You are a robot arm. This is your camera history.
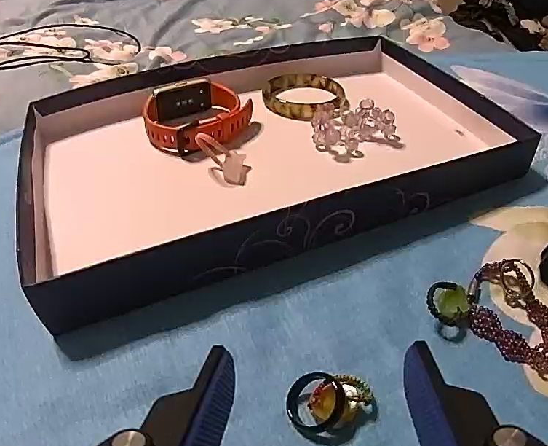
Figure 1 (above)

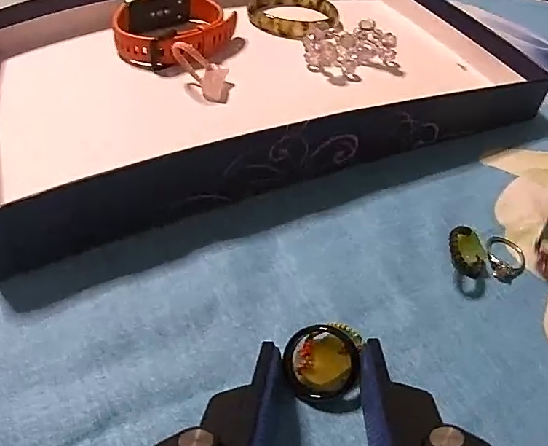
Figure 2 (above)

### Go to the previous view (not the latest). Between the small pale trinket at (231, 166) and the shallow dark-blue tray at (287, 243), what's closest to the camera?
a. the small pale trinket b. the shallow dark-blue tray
b.

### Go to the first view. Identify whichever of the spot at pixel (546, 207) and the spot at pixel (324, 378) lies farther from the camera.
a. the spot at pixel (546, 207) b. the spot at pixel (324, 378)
a.

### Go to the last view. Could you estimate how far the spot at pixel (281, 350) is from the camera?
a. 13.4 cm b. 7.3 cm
a.

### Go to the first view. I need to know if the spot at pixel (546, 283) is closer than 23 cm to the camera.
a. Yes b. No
a.

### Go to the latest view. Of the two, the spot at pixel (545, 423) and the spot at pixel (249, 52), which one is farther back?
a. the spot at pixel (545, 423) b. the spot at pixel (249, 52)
b.

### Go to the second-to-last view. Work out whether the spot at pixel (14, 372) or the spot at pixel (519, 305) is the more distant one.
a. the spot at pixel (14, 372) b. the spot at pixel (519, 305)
b.

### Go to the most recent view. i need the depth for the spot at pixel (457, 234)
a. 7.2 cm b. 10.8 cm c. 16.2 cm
c.

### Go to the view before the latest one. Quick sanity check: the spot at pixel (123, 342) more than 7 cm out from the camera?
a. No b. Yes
b.

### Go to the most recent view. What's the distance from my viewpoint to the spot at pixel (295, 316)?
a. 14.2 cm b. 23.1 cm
a.

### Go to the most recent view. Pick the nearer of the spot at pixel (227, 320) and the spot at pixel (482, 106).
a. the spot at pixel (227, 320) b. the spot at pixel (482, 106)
a.

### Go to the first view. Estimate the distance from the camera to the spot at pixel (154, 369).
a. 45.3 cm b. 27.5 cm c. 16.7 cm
c.

